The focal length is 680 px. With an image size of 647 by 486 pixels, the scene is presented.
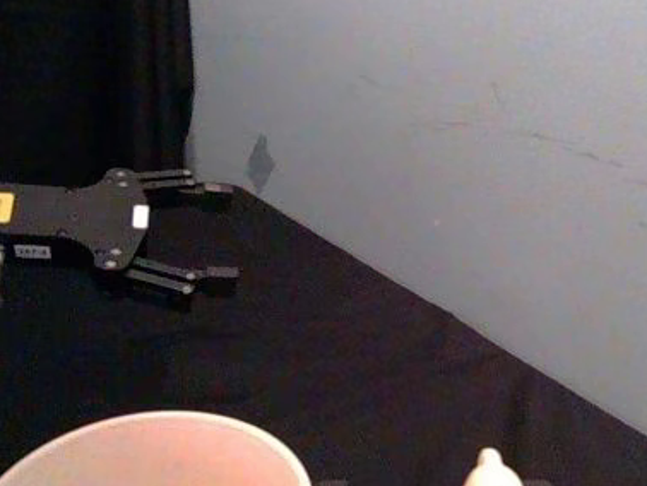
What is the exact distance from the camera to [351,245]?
0.74 metres

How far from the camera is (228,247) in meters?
0.73

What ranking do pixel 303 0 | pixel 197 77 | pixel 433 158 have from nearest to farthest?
pixel 433 158
pixel 303 0
pixel 197 77

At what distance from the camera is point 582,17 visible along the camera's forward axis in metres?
0.45

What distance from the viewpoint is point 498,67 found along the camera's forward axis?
0.52 m

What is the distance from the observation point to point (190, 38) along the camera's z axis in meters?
1.00

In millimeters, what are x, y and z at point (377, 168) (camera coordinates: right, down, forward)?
(55, -73, 678)

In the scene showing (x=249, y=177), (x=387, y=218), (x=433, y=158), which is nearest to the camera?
(x=433, y=158)

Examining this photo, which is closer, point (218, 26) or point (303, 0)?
point (303, 0)

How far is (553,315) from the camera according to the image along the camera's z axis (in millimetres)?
509

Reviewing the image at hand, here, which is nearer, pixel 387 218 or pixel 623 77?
pixel 623 77

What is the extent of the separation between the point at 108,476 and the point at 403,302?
0.35 meters

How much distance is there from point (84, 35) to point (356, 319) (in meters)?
0.62

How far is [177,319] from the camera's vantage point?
0.58 meters

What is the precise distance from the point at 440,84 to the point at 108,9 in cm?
58.8

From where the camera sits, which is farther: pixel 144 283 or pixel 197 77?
pixel 197 77

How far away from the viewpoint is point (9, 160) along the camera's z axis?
96.3 centimetres

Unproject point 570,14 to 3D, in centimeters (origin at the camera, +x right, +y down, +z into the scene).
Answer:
(17.1, -15.8, 46.0)

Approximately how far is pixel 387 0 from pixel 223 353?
1.140ft

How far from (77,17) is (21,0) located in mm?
69

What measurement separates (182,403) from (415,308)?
0.767 feet

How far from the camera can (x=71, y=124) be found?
3.276 ft

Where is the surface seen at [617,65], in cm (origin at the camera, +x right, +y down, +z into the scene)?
(19.4, -11.8, 43.5)
